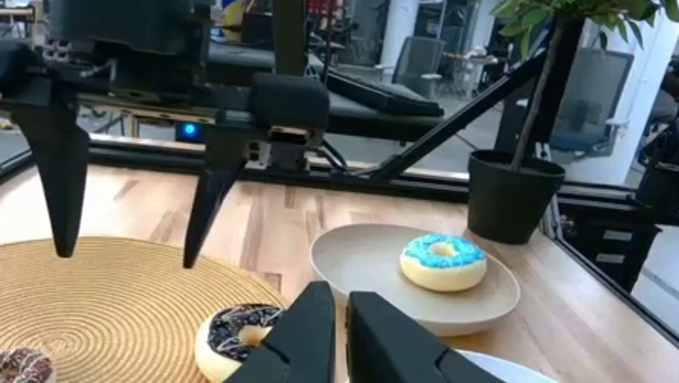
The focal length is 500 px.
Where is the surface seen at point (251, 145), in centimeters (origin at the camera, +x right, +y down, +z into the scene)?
(-4.6, -2.3, 25.4)

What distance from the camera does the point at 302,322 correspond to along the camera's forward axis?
0.081m

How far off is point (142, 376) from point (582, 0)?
61.8 cm

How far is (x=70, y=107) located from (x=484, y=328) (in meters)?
0.382

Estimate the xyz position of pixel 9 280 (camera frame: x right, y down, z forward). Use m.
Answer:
(-0.299, 0.080, 0.420)

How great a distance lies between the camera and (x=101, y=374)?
0.326 meters

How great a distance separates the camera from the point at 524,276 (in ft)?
2.037

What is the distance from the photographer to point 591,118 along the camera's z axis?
12.303ft

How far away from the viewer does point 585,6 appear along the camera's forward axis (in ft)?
2.018

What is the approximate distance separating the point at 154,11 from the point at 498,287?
429mm

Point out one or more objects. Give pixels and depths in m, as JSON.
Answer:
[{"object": "dark chocolate donut", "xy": [240, 333], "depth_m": 0.335}]

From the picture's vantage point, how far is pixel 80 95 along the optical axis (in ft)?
0.771

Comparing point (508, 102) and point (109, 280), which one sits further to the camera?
point (508, 102)

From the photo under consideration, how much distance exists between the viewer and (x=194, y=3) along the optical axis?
0.231 meters

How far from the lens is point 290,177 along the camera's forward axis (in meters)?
0.843

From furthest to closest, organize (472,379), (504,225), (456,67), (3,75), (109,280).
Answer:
1. (456,67)
2. (504,225)
3. (109,280)
4. (3,75)
5. (472,379)

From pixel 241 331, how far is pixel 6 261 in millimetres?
280

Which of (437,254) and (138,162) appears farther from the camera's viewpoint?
(138,162)
